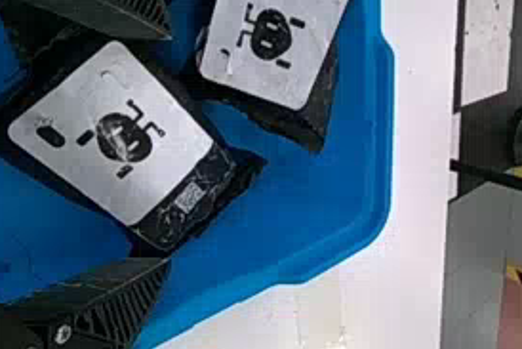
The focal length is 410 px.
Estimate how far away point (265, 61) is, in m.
0.199
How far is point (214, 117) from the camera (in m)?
0.254
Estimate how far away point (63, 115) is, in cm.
16.0
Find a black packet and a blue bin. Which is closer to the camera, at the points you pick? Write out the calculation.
Black packet: at (151, 170), depth ≈ 18.7 cm
Blue bin: at (303, 222), depth ≈ 25.3 cm
Compare the depths: 18.7 < 25.3
Closer: black packet
